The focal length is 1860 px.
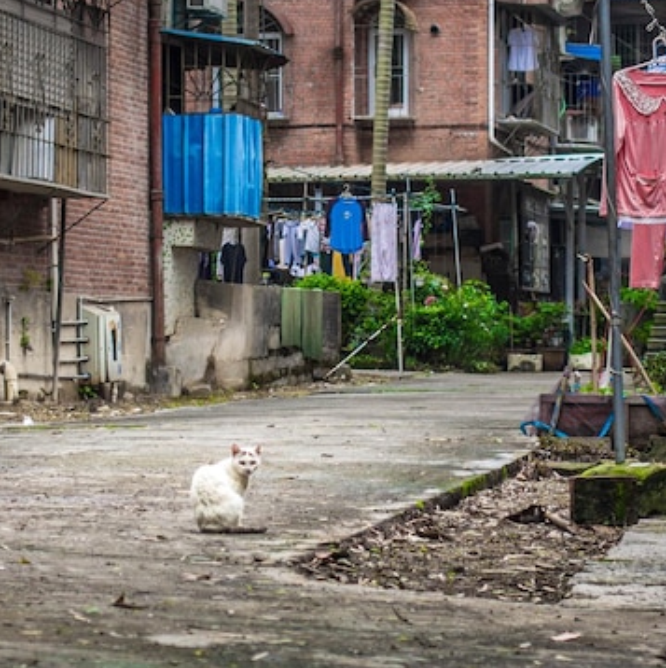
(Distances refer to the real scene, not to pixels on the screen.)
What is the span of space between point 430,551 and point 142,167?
1495 centimetres

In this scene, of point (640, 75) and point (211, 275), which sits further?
point (211, 275)

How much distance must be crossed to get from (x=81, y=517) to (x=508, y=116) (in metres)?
30.0

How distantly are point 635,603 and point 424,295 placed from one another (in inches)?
1059

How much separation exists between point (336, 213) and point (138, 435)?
16.6 m

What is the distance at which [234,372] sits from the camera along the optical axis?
86.4 feet

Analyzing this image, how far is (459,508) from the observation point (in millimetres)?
11155

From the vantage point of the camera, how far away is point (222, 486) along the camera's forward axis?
8.32 metres

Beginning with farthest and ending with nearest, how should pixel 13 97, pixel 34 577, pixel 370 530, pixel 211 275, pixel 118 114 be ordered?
pixel 211 275, pixel 118 114, pixel 13 97, pixel 370 530, pixel 34 577

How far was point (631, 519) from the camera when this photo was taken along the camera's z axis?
1002 centimetres

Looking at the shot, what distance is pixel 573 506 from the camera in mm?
10337

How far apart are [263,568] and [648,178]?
7.01 m

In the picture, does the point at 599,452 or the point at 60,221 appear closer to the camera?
the point at 599,452

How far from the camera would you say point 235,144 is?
79.8 feet

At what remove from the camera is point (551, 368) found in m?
34.9

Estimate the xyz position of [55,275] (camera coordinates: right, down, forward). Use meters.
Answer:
(-3.16, -0.67, 21.01)

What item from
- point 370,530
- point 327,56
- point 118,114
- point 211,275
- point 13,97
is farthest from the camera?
point 327,56

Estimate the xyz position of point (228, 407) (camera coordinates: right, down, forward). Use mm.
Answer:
(-1162, 819, 20661)

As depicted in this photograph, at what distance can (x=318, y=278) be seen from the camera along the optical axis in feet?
105

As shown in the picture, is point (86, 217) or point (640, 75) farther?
point (86, 217)

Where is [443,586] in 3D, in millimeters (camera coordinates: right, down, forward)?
(467, 1076, 7988)

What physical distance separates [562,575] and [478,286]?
26.1m

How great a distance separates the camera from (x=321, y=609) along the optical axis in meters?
6.47
